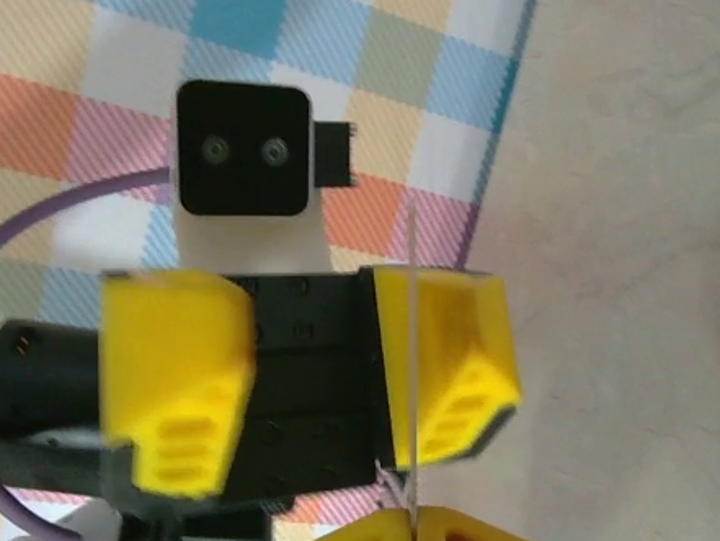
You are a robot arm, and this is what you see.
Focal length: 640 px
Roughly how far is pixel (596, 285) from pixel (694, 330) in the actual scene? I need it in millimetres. 107 mm
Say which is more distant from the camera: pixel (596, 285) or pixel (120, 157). pixel (120, 157)
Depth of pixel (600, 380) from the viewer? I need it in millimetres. 448 mm
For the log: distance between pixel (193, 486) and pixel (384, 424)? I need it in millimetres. 57 mm
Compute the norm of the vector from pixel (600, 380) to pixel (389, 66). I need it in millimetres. 449 mm
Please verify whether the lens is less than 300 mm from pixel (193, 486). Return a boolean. true
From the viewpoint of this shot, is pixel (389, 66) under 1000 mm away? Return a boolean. true
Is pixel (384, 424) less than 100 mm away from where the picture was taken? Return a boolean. false
